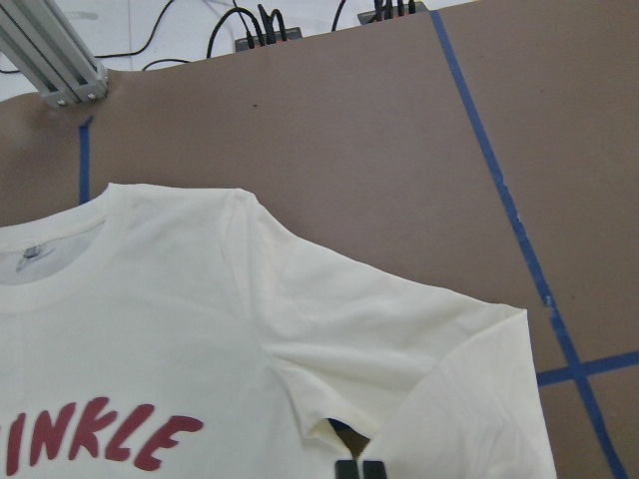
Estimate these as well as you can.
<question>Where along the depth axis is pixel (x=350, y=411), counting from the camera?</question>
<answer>364 mm</answer>
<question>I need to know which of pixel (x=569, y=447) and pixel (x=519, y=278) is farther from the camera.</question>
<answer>pixel (x=519, y=278)</answer>
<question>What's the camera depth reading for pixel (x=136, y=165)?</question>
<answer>473 mm</answer>
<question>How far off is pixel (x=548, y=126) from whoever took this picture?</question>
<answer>451 mm</answer>
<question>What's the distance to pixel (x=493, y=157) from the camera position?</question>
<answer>443 mm</answer>
